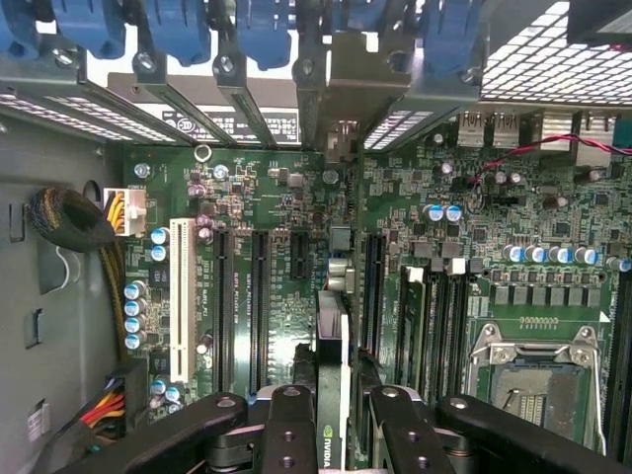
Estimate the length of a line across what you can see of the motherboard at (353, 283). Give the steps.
Real span ≈ 27.3 cm
Edges: (126, 268), (616, 302)
Span in pixels = √((616 - 126)² + (302 - 268)²) = 491 px
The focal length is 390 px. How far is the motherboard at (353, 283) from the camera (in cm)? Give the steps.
Distance = focal length · real span / span in pixels = 390 · 27.3 / 491 = 21.7 cm
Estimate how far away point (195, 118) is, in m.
0.14
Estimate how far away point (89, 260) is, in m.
0.19
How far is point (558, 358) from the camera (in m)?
0.22
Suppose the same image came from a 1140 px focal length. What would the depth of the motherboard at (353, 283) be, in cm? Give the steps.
Distance = focal length · real span / span in pixels = 1140 · 27.3 / 491 = 63.4 cm
